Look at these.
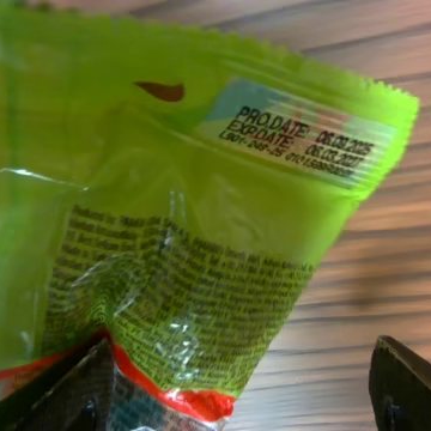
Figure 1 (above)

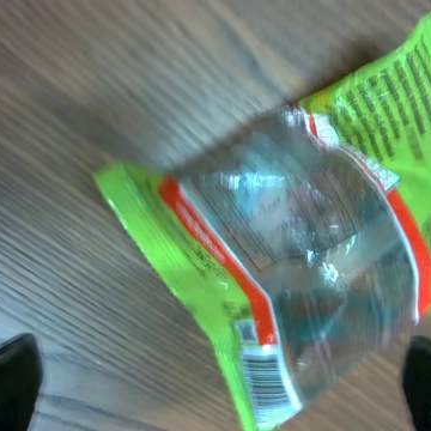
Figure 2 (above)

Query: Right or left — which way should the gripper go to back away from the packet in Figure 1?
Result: right
